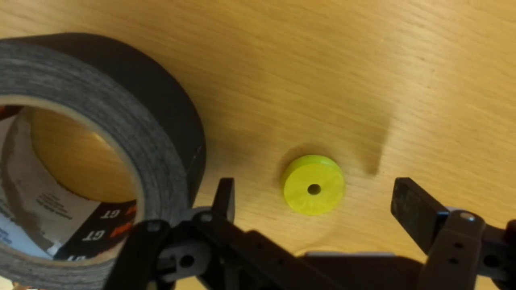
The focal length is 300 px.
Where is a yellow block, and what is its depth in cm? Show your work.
Pixel: (302, 181)
Opposite edges: (283, 185), (344, 185)
Size in pixels = 344 - 283 = 61 px
Real size ~ 3.5 cm
Depth = focal length * real size / size in pixels = 300 * 3.5 / 61 = 17.2 cm
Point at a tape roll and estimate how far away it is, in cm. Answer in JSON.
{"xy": [157, 161], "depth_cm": 11.8}
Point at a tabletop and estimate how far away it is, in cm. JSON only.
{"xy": [258, 65], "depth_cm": 15.0}
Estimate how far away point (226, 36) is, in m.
0.144
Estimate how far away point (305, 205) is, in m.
0.173
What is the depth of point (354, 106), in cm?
15.9
